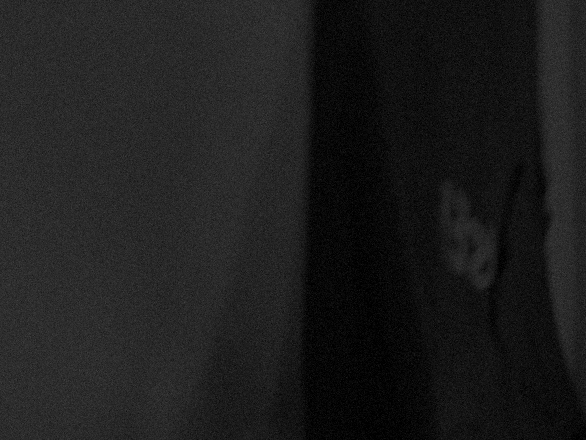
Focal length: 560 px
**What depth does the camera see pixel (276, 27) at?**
Roughly 197 millimetres

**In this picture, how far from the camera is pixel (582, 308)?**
Roughly 843 millimetres

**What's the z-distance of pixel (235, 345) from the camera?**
Roughly 174 millimetres

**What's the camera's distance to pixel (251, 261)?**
Roughly 182 millimetres

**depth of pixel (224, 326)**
Roughly 170 millimetres

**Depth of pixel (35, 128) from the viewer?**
Roughly 121 millimetres

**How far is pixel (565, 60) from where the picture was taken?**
Roughly 780 millimetres

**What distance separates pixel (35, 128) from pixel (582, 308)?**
Roughly 889 millimetres

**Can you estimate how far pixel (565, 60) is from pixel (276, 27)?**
Roughly 718 millimetres

